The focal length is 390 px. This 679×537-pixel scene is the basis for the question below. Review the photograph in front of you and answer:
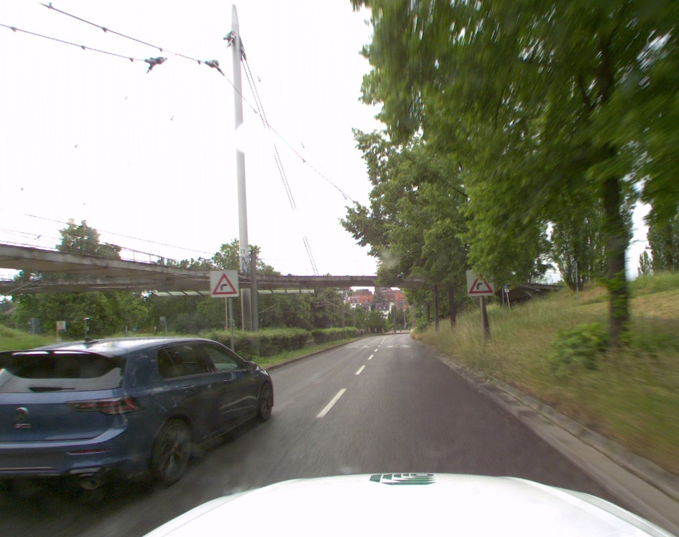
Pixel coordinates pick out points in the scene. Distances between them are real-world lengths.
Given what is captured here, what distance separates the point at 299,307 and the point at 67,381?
77.6 meters

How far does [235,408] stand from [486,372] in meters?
6.31

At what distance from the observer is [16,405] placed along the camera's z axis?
9.67 feet

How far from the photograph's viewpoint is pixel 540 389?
579 cm

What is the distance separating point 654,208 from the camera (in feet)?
25.0

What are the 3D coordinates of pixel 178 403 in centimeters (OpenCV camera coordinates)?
(-158, 135, 409)

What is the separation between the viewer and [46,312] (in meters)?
49.5

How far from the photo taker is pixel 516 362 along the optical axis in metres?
7.21

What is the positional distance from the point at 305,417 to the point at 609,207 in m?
6.10

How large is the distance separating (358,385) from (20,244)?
43.8ft

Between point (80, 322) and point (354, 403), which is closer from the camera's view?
point (354, 403)

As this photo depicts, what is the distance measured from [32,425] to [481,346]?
1223 centimetres

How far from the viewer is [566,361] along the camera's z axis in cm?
564

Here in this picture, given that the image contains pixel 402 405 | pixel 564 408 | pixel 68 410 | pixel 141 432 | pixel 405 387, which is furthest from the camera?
pixel 405 387

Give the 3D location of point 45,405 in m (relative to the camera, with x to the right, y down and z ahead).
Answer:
(-2.04, 0.97, 3.01)

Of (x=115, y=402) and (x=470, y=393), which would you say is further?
(x=470, y=393)

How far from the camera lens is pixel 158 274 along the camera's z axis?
2496 centimetres

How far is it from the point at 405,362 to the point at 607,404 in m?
11.6

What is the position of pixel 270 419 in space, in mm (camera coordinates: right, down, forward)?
(-1087, 2445, 6430)

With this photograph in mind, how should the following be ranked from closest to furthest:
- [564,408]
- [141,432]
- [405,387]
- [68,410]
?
1. [68,410]
2. [141,432]
3. [564,408]
4. [405,387]

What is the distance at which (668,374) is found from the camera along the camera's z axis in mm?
3921

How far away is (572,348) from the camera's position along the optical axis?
5.96 m
